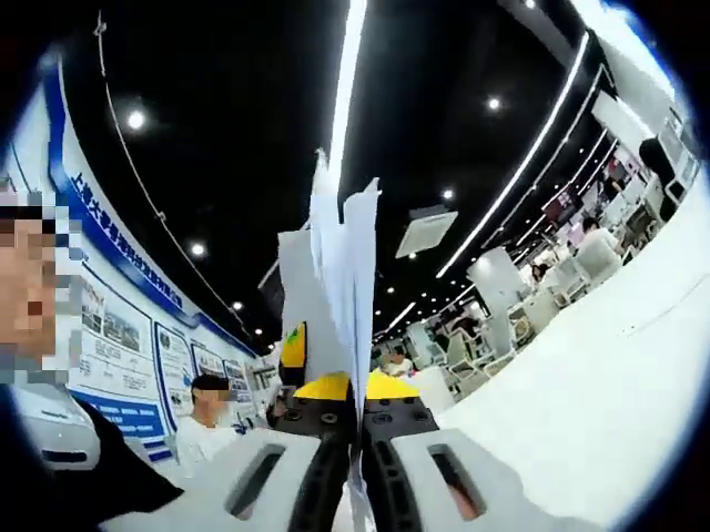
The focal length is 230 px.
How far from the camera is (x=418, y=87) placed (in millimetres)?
1786

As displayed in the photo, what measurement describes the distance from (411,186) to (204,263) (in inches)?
119.67

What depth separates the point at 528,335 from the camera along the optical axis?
274.0 cm

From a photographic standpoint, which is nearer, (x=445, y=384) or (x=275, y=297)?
(x=275, y=297)

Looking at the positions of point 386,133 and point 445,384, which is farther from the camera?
point 386,133

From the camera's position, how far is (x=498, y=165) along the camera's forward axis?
309.7 cm

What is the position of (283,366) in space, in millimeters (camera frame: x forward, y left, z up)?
(216, 73, -100)

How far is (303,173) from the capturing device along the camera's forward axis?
7.588ft

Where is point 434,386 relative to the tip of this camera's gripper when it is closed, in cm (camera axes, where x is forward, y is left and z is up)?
(172.2, -71.1, -101.7)

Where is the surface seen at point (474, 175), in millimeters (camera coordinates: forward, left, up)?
(3171, -1904, 1493)

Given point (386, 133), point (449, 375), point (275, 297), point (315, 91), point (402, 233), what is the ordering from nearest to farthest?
1. point (275, 297)
2. point (315, 91)
3. point (386, 133)
4. point (449, 375)
5. point (402, 233)

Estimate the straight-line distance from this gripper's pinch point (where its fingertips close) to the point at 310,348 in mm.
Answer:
117

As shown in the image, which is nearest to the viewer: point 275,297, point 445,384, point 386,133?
point 275,297

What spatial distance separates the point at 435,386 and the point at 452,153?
2831mm

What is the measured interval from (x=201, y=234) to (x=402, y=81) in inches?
110.41

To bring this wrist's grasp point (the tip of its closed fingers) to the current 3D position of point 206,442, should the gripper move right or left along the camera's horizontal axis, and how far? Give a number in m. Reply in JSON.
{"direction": "left", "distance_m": 0.674}

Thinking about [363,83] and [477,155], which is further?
[477,155]

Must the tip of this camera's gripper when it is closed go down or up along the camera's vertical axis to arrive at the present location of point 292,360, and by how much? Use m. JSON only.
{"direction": "down", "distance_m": 0.039}

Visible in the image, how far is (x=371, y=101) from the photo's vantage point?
1.847 m

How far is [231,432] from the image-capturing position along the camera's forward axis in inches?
35.26

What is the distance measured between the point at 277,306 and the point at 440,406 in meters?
1.707

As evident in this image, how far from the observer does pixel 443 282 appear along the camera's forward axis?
5.658m

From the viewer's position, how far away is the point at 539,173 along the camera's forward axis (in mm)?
3611

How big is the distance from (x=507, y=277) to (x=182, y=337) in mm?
6440

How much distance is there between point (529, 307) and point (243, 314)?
5.002 metres

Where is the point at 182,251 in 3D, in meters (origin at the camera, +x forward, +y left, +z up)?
(2.372, 2.194, 0.227)

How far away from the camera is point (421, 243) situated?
3704 millimetres
